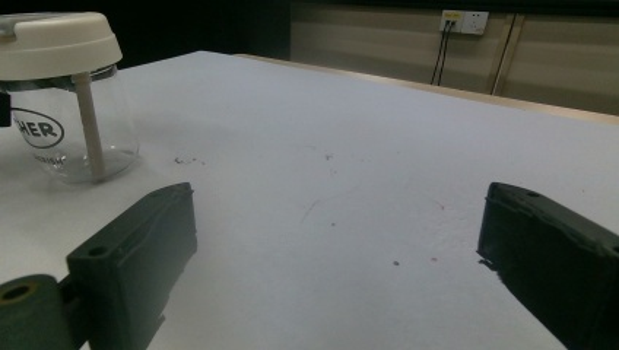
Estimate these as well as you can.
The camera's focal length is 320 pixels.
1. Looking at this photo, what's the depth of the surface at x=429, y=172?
That's 260mm.
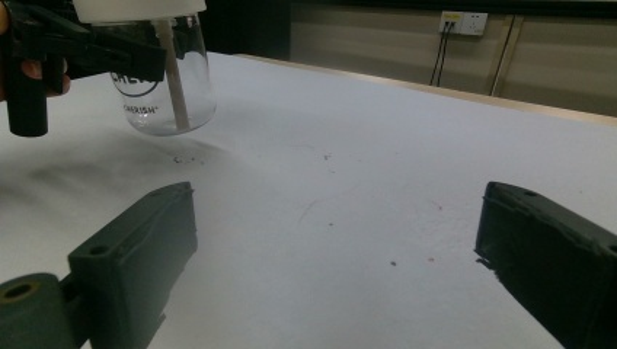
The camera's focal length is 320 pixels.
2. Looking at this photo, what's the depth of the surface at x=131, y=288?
That's 62mm.
